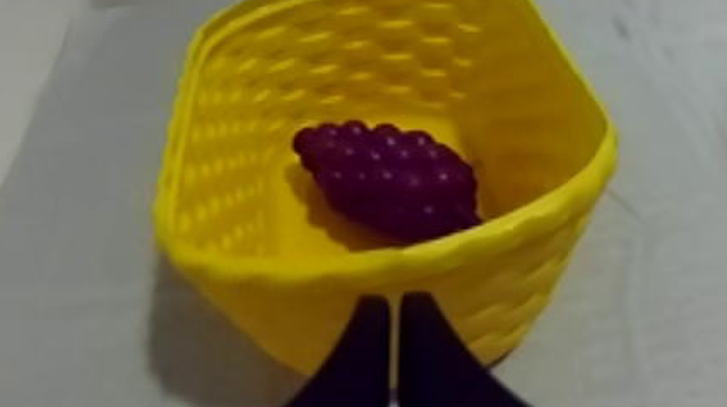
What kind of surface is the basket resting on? A pale grey or whitish surface
In this picture, how far from the camera is the yellow basket at 537,248? Answer in a sentence. Looking through the camera, the yellow basket at 537,248 is about 23.8 cm away.
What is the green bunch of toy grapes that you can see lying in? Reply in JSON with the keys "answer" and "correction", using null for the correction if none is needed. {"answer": "a basket", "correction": "The bumpy, grape-like bunch is purple, not green."}
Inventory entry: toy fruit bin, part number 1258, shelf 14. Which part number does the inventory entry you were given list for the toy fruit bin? The entry lists part number 1258 for the toy fruit bin.
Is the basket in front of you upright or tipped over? The basket is upright, with its open top facing up.
Between pixel 573,82 and pixel 295,159, which is nearer the lens? Answer in a sentence. In the comparison between pixel 295,159 and pixel 573,82, the closer to the camera is pixel 573,82.
How far does pixel 433,74 lie from the point of view of this shot? Answer in a sentence. From the viewpoint of this photo, pixel 433,74 is 42.9 cm away.
